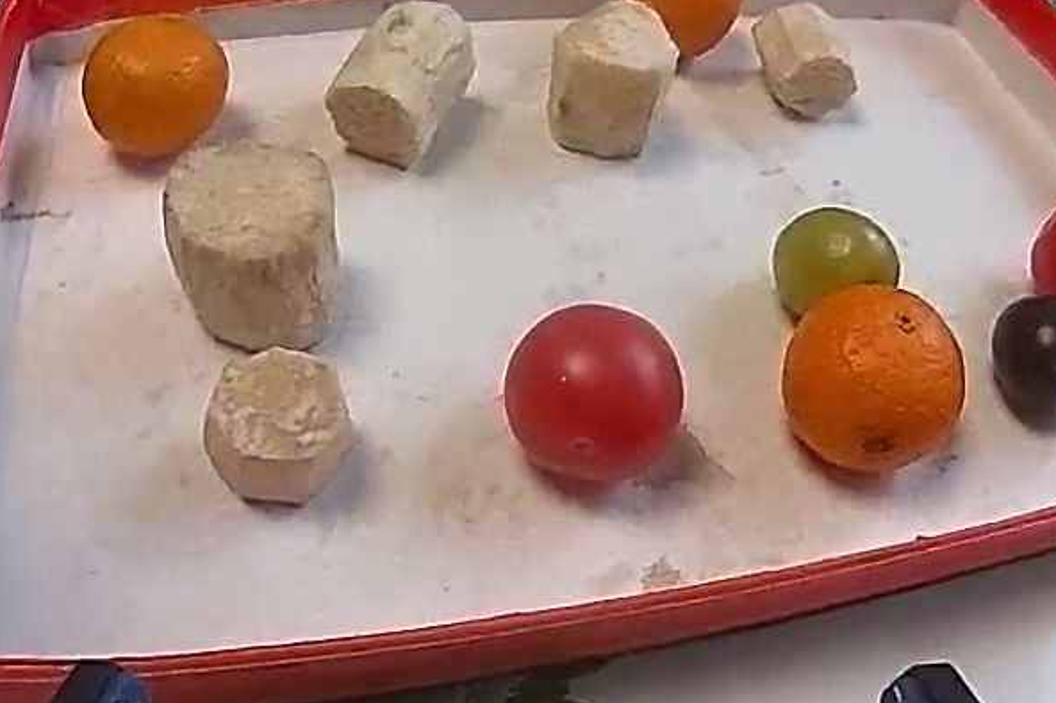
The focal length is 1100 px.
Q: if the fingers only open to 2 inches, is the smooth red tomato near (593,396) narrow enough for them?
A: yes
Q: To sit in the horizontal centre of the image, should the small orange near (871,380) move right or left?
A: left
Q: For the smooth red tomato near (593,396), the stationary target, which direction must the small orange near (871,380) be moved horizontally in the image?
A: left
